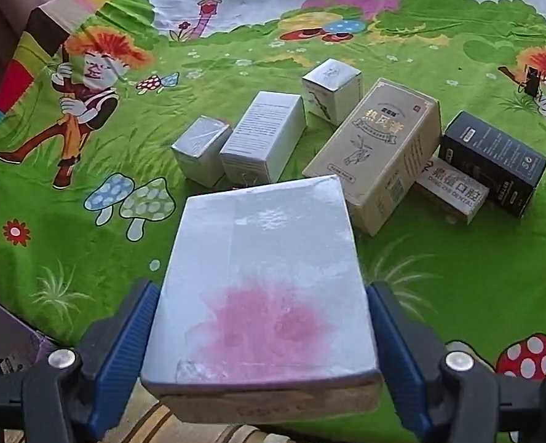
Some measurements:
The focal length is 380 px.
Prompt: Give me the range from the camera to the tan box near <373, 152>.
A: 24 centimeters
B: 47 centimeters
C: 93 centimeters
D: 12 centimeters
Response: A

Prompt: With the black box near <493, 161> as zero, what's the depth of the spot at <139, 36>?
A: 13 centimeters
B: 26 centimeters
C: 18 centimeters
Response: B

Prompt: How far does the pink stain near <262, 289> lie from the point of view of this shot?
A: 11 centimeters
B: 5 centimeters
Response: A

